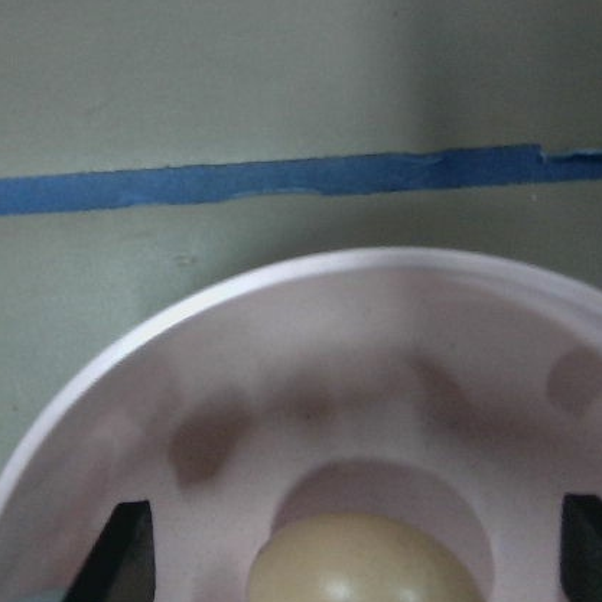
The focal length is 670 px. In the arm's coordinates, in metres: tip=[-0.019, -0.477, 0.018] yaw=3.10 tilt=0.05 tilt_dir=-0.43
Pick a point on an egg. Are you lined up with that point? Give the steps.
Egg: pixel (339, 566)
Spot straight below the gripper: (351, 516)
Gap right in the image ≈ -0.003 m
Gap up in the image ≈ -0.005 m
Image right, in the arm's axes = (cos(yaw), sin(yaw)) = (cos(3.10), sin(3.10)) = (-0.999, 0.042)
Image up, in the arm's axes = (-sin(yaw), cos(yaw)) = (-0.042, -0.999)
Move = gap right × image right + gap up × image up = -0.003 × (-0.999, 0.042) + (-0.005) × (-0.042, -0.999) = (0.003, 0.005) m
New position = tip + move = (-0.019, -0.477) + (0.003, 0.005) = (-0.016, -0.472) m
Distance to move = √(0.003² + 0.005²) = 0.006 m
Lined up (within 0.02 m)? 0.006 < 0.02, so yes
